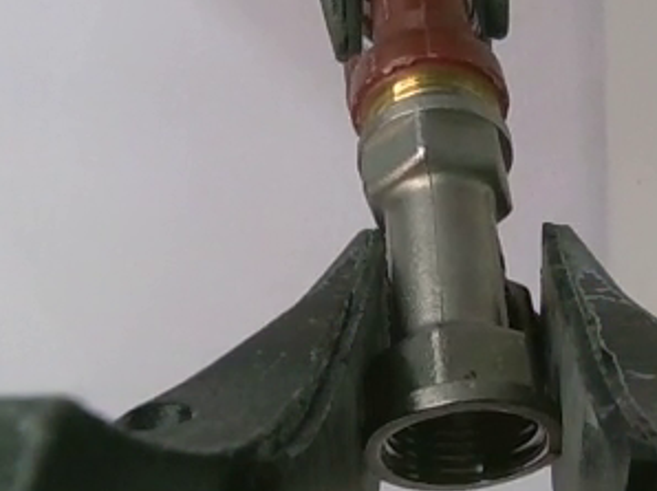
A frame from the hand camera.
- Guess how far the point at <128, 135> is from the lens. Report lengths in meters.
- 0.752 m
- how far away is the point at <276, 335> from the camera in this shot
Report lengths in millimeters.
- 99 mm
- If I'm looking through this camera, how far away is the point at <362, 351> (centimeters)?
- 10.3 cm
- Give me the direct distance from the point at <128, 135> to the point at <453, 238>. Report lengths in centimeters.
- 65.9 cm
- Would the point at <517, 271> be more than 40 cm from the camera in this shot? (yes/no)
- Yes
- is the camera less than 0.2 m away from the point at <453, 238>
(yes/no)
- Yes
